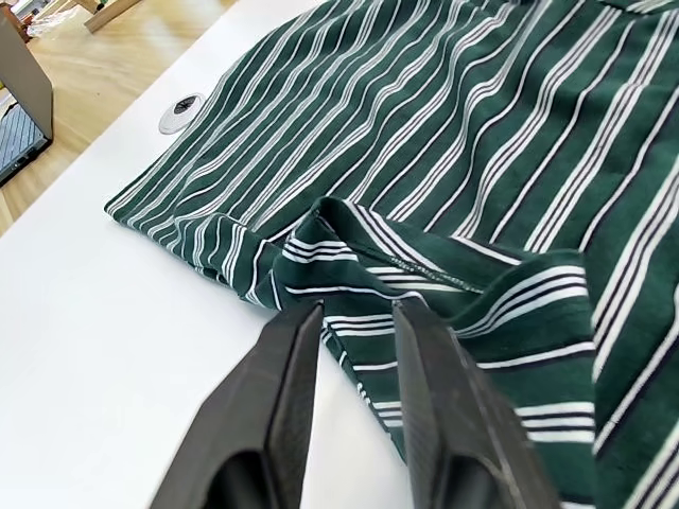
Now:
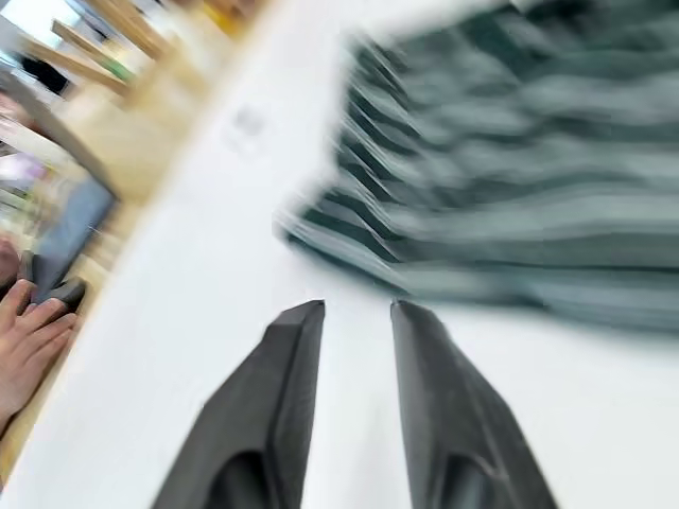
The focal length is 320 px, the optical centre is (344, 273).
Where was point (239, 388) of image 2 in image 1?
on the gripper
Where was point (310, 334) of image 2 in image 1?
on the gripper
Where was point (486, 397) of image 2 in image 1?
on the gripper
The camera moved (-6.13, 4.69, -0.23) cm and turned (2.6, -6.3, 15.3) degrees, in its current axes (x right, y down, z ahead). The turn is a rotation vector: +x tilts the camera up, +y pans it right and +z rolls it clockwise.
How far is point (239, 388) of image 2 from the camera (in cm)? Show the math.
Match in image 1: it moves with the camera, so can't triangulate
Depth ≈ 6.1 cm
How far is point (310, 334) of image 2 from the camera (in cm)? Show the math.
Match in image 1: it moves with the camera, so can't triangulate
Depth ≈ 7.7 cm
